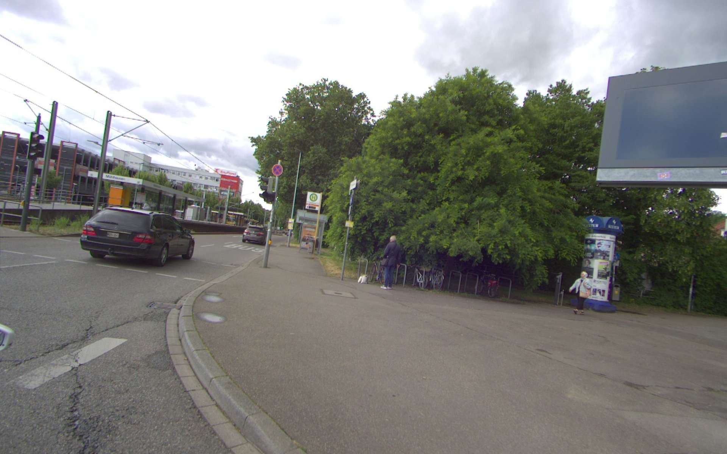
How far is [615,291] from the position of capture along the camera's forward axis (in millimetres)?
20211

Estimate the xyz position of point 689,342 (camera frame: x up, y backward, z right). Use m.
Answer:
(-2.90, -10.65, 9.24)

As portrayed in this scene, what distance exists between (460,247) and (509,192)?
3910mm

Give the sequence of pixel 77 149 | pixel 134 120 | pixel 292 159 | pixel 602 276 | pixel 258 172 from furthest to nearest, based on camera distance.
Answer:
pixel 77 149 → pixel 258 172 → pixel 292 159 → pixel 134 120 → pixel 602 276

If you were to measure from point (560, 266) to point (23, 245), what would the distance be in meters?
25.0

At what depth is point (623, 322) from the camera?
1306 centimetres

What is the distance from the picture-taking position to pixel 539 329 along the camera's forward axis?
9.05 m

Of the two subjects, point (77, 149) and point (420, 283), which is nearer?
point (420, 283)

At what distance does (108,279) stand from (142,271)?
152 centimetres

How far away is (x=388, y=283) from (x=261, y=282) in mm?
4383

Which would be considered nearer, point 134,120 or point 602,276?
point 602,276

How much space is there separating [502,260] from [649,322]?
6959 millimetres

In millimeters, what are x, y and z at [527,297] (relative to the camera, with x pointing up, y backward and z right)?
(-2715, -17521, 7593)

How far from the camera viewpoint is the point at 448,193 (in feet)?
50.9

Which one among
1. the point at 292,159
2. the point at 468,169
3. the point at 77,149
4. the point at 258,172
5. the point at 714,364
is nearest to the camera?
the point at 714,364

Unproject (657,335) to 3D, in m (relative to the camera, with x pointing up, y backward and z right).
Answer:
(-2.83, -11.13, 8.72)

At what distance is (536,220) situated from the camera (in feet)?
52.9

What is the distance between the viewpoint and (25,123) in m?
24.4

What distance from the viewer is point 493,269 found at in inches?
1055

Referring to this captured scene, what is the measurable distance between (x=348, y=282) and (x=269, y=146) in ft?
124

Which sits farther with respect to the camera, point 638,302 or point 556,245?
point 638,302

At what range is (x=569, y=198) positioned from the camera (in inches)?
823

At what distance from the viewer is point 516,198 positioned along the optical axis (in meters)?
14.8
